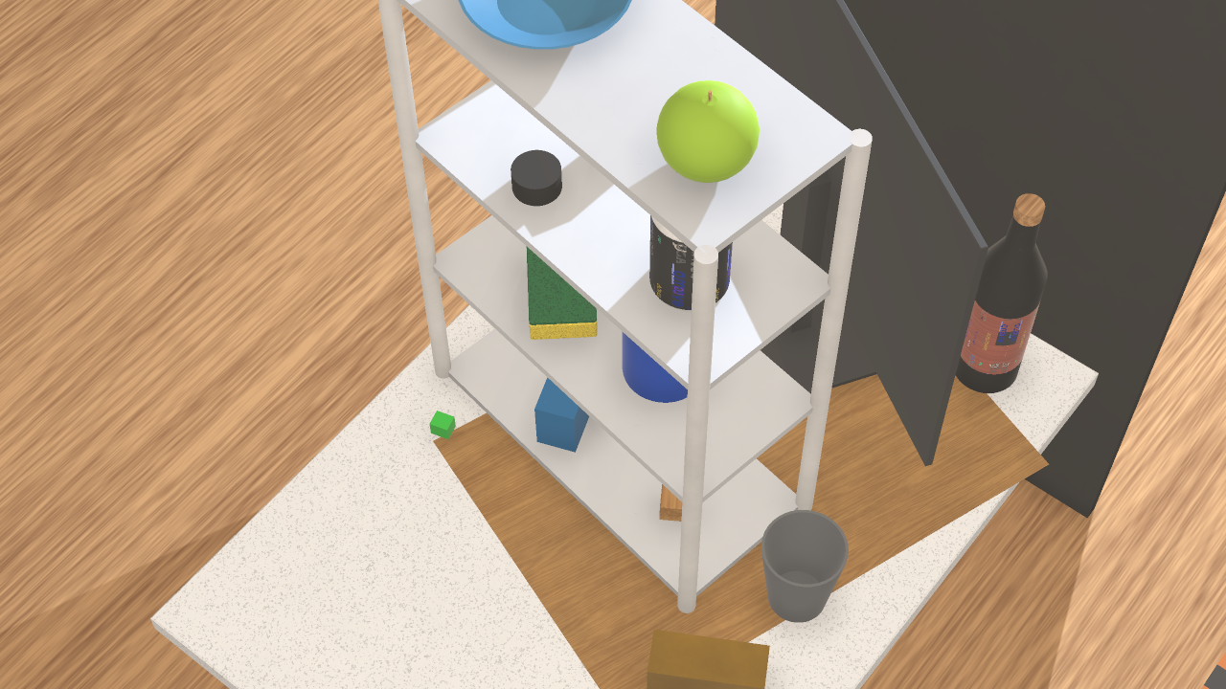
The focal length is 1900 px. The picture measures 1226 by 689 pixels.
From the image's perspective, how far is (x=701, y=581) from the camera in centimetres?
204.5

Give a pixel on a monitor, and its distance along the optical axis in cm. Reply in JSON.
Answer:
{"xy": [898, 224], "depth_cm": 185.2}

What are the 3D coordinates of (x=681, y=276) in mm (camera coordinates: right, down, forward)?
(61, -61, 1695)

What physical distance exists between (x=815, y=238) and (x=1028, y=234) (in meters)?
0.235

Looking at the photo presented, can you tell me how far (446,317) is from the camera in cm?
301.1

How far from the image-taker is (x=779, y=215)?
7.665 feet

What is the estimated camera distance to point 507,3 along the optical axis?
1.673 meters

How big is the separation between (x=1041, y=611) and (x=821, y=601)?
0.838 metres

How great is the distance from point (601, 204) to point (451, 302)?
1241 millimetres

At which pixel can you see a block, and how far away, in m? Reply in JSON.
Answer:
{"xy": [442, 425], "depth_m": 2.145}

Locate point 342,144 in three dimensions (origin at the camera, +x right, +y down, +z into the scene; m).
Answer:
(-0.457, -0.337, 3.211)

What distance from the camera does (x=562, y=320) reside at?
194.7 cm

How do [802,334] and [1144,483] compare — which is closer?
[802,334]

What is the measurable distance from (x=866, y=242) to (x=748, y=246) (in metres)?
0.223

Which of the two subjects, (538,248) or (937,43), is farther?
(937,43)

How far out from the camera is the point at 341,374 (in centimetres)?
295.1

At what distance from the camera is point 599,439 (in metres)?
2.145

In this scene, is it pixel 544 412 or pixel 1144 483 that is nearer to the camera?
pixel 544 412

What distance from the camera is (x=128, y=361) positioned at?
296.8 cm
